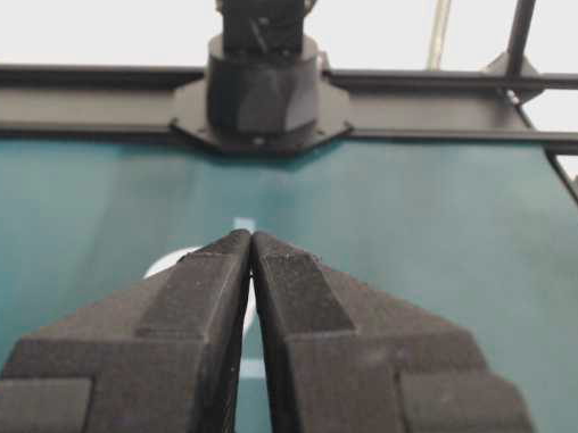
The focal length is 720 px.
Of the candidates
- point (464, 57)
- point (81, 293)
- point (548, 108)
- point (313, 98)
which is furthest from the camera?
point (464, 57)

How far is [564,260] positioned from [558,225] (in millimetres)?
58

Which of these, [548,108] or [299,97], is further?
[548,108]

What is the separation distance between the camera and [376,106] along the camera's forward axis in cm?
89.5

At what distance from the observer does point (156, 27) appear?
1.275m

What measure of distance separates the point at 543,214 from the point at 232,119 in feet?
1.089

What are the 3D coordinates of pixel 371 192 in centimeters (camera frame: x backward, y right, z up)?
(-72.3, 8.2, 2.4)

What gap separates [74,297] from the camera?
574mm

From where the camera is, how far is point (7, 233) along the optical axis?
646mm

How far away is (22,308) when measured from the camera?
561mm

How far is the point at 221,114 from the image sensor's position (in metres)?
0.792

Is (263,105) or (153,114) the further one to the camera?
(153,114)

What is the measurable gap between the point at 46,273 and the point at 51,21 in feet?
2.632

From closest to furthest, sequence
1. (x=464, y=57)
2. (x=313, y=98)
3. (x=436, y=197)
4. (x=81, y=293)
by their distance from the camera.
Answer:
(x=81, y=293) < (x=436, y=197) < (x=313, y=98) < (x=464, y=57)

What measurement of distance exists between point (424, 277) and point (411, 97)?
374 mm

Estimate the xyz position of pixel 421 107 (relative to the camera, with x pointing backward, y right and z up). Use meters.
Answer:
(-0.895, 0.163, 0.134)

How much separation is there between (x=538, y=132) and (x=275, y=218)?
0.348m

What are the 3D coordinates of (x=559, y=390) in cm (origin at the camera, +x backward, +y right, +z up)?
(-50.7, 18.7, -12.1)

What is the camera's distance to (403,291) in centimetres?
59.4

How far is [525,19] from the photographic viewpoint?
0.961 metres

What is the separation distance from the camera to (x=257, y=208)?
692mm

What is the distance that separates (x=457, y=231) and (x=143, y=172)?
0.319 m
